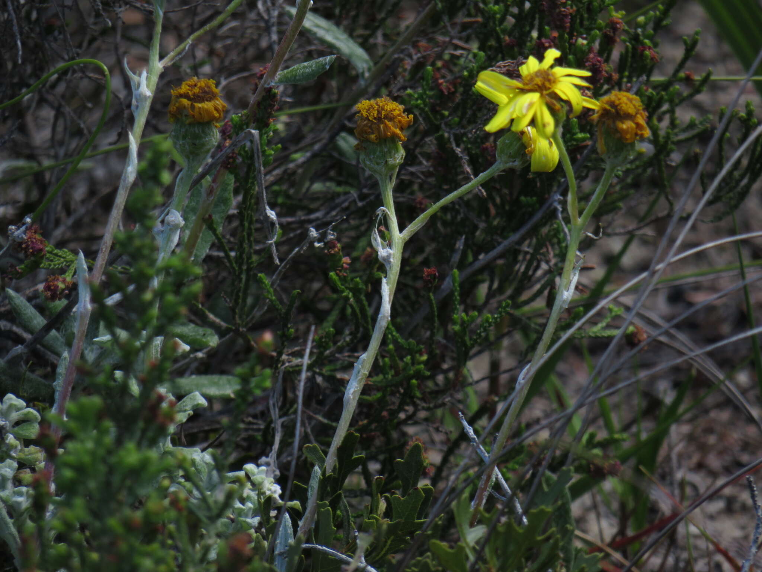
**How long does the hairy stem at (551,325) measure from end to end (mm)? Roughly is fine.**
117

**Estimate the camera's range to the orange disc floret at (621,118). Give it in mm. Roughly is fine.**
310

**Does the orange disc floret at (621,118) fit in 38 millimetres of space side to side? Return a boolean.**
True

